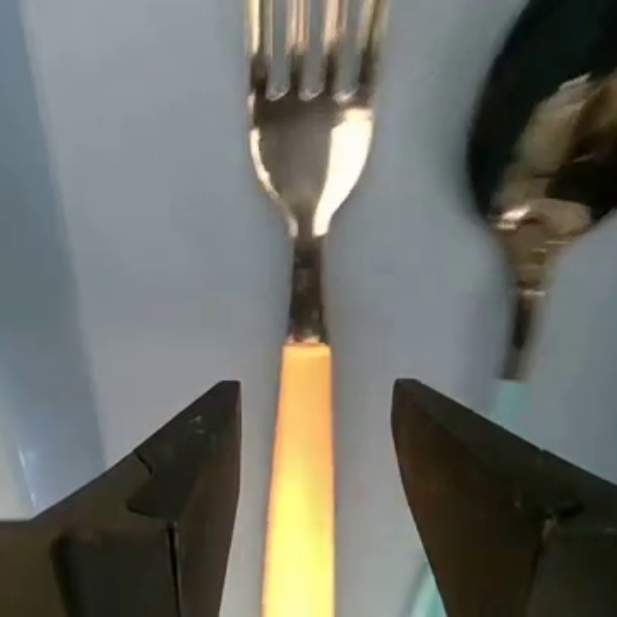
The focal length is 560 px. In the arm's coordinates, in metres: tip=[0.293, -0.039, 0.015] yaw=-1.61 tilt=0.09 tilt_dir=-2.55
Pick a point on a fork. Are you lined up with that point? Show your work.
Fork: at (312, 125)
Where the gripper would land: (303, 372)
Offset right in the picture ≈ 0.001 m
Offset up in the picture ≈ 0.052 m
Picture right, in the arm's axes = (cos(yaw), sin(yaw)) = (cos(-1.61), sin(-1.61)) = (-0.039, -0.999)
Picture up, in the arm's axes = (-sin(yaw), cos(yaw)) = (0.999, -0.039)
Move = offset right * picture right + offset up * picture up = 0.001 * (-0.039, -0.999) + 0.052 * (0.999, -0.039) = (0.052, -0.003) m
Target = tip + move = (0.293, -0.039) + (0.052, -0.003) = (0.345, -0.042) m
Distance to move = sqrt(0.052^2 + (-0.003)^2) = 0.052 m
Lined up (within 0.02 m)? 0.052 >= 0.02, so no
